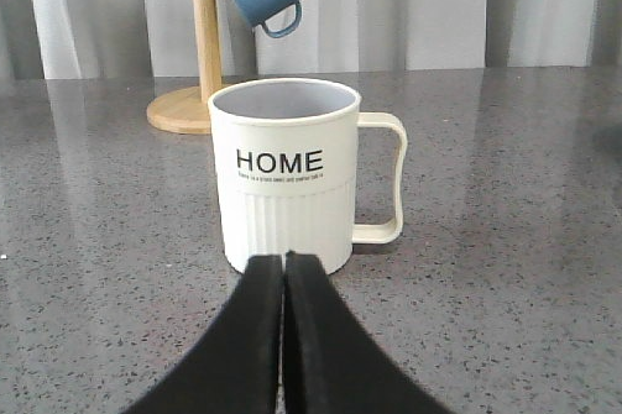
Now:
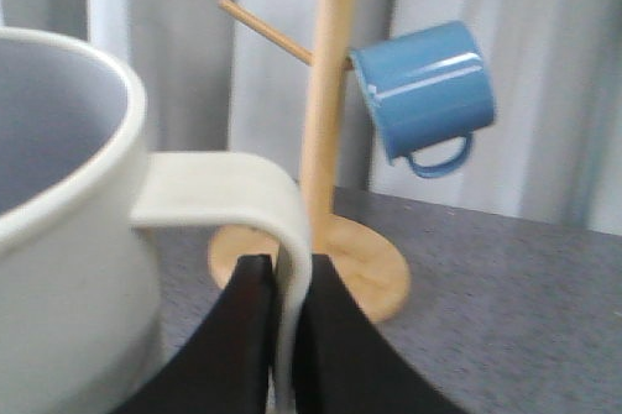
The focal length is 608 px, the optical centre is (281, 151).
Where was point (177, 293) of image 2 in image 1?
[136, 135]
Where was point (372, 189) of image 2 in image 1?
[260, 72]
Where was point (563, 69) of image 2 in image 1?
out of view
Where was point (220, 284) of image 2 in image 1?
[162, 127]
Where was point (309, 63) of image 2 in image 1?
out of view
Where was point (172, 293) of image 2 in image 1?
[133, 136]
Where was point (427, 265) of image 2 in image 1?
hidden
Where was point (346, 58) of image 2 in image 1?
out of view
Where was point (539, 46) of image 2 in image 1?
out of view
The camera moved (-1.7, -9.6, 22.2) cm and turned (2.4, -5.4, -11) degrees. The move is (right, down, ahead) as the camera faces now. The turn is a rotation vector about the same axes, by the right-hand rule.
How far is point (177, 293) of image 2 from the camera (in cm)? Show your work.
Match in image 1: (136, 135)
Lens distortion: small
With the camera's turn undone = (136, 135) rotated by (-2.4, 5.4, 11) degrees = (198, 139)
Disparity in y = 139 - 293 = -154 px
Pixels from centre = 139 - 151 = -12 px
Depth = (focal length * move down - pixels from centre * move ahead) / disparity = (608 * (-9.6) - (-12) * 22.2) / (-154) = (-5836.8 - (-266.4)) / (-154) = -5570.4 / (-154) = 36.2 cm
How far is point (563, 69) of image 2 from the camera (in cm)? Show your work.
Match in image 1: out of view, so can't triangulate
Depth ≈ 49.5 cm
